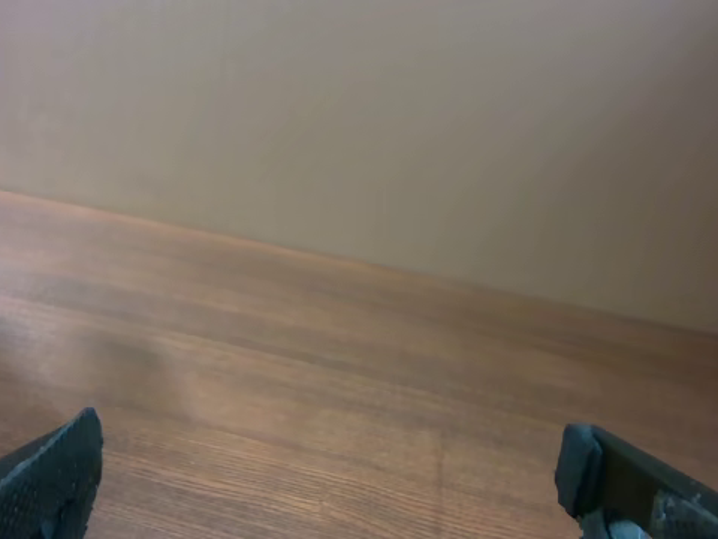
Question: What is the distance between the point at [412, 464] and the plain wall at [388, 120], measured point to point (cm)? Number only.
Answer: 38.1

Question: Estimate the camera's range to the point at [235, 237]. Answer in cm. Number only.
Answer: 63.3

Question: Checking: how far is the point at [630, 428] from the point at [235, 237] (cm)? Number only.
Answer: 48.2

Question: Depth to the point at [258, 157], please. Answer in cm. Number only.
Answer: 59.4

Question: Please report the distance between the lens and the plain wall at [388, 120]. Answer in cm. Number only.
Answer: 56.4

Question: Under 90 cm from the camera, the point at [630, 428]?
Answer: Yes.

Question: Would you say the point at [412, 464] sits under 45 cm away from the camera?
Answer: Yes.

